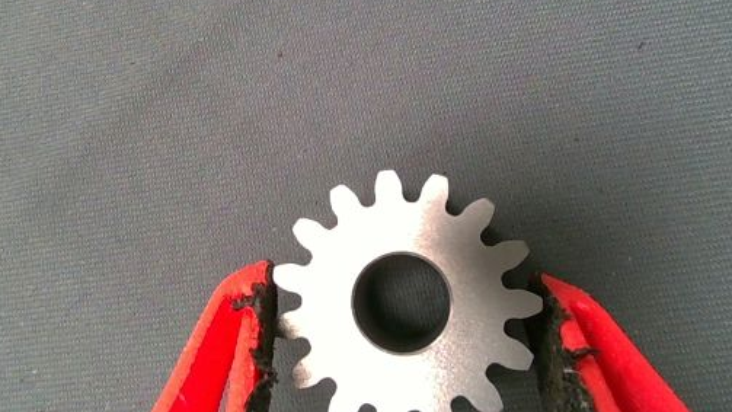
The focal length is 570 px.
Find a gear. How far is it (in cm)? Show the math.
Position in the image: (416, 380)
Opposite edges: (297, 337), (502, 284)
Size in pixels = √((502 - 297)² + (337 - 284)²) = 212 px
Physical size ≈ 3.3 cm
Depth = focal length × physical size / size in pixels = 570 × 3.3 / 212 = 8.9 cm
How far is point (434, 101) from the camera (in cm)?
11.4
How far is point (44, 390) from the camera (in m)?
0.11
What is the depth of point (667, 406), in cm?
6.5
